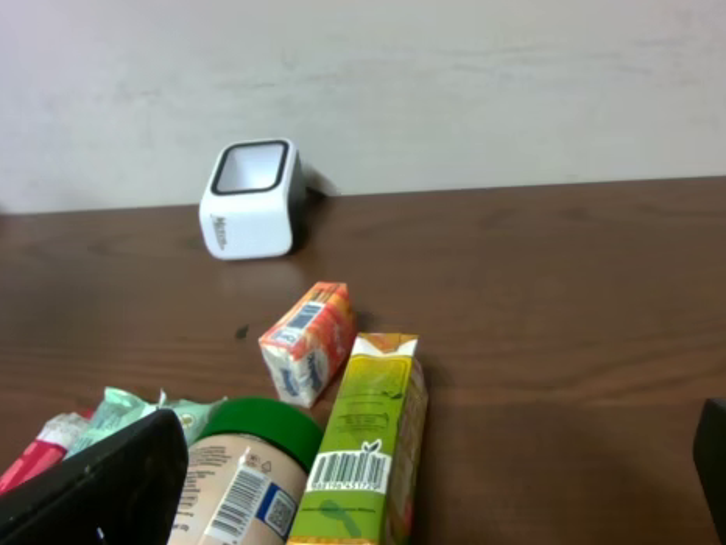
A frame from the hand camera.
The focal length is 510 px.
How far does the jar @ (254, 452) sit from the gripper fingertips? Report lengths in millimetres. Tell me briefly. Answer: Straight-line range from the fingertips to the jar @ (254, 452): 157 mm.
